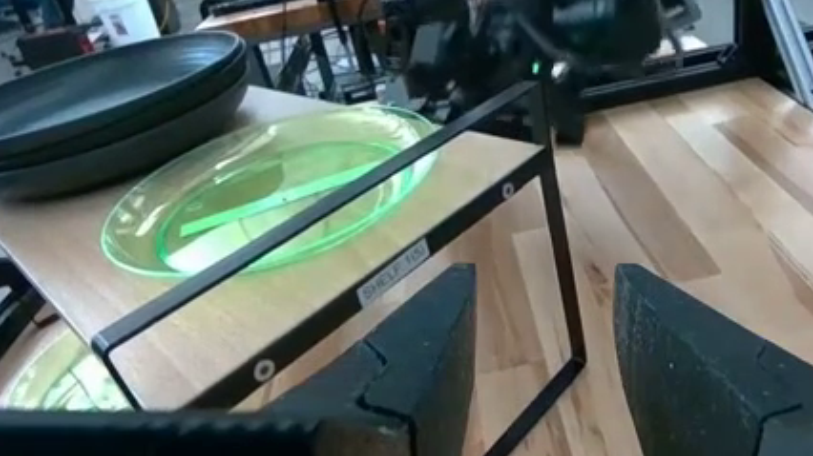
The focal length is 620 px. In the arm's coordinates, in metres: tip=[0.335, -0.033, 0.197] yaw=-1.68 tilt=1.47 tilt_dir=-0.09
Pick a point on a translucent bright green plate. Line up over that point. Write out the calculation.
Translucent bright green plate: pixel (266, 170)
Spot straight below the gripper: below the picture
Gap right in the picture ≈ -0.147 m
Gap up in the picture ≈ 0.215 m
Picture right, in the arm's axes = (cos(yaw), sin(yaw)) = (cos(-1.68), sin(-1.68)) = (-0.109, -0.994)
Picture up, in the arm's axes = (-sin(yaw), cos(yaw)) = (0.994, -0.109)
Move = gap right * picture right + gap up * picture up = -0.147 * (-0.109, -0.994) + 0.215 * (0.994, -0.109) = (0.230, 0.123) m
Target = tip + move = (0.335, -0.033) + (0.230, 0.123) = (0.565, 0.090) m
Length of the move = sqrt(0.230^2 + 0.123^2) = 0.261 m
Lined up to begin with (within 0.02 m)? 0.261 >= 0.02, so no
